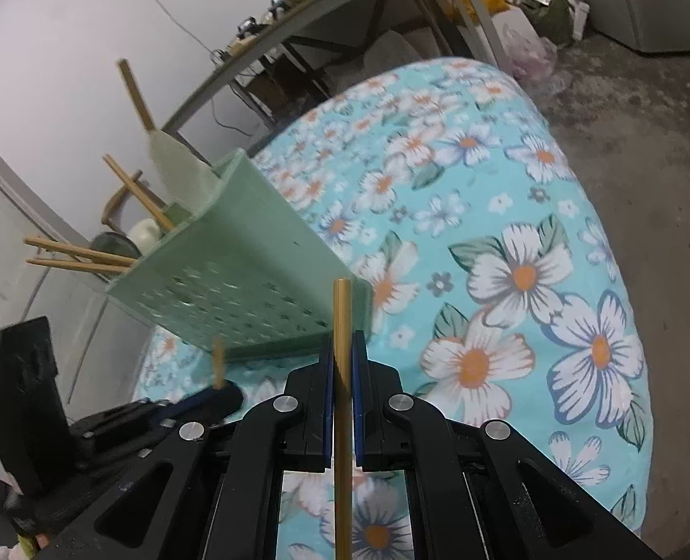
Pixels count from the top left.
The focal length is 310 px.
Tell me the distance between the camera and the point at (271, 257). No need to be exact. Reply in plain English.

I'd estimate 15 cm.

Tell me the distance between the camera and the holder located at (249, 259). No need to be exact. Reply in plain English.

I'd estimate 15 cm.

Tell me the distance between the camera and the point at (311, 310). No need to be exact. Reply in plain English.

I'd estimate 19 cm.

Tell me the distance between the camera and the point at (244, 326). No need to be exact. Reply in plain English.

I'd estimate 22 cm.

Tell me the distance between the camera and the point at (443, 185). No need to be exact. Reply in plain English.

I'd estimate 23 cm.

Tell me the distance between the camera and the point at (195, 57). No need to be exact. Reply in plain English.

I'd estimate 160 cm.

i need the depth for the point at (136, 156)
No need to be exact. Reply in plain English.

It's about 127 cm away.

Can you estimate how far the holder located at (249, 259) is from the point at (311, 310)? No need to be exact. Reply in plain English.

They're about 5 cm apart.

